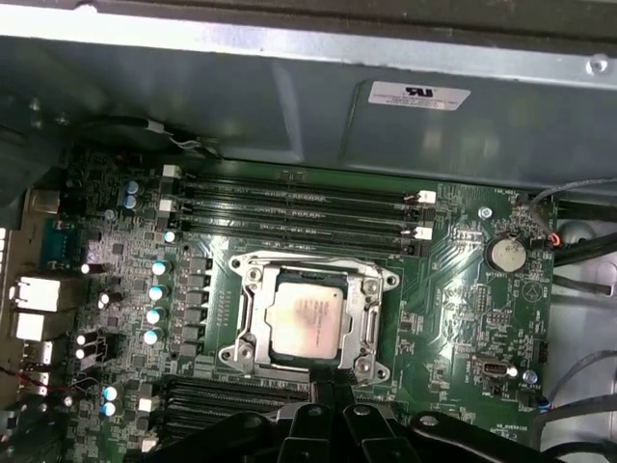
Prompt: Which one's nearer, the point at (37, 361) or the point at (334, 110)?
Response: The point at (334, 110)

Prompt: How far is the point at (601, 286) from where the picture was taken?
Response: About 9.4 in

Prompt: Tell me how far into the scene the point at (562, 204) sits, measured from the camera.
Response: About 9.5 in

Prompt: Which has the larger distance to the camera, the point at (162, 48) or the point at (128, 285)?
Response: The point at (128, 285)

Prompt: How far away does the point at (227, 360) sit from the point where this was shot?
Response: About 9.0 in

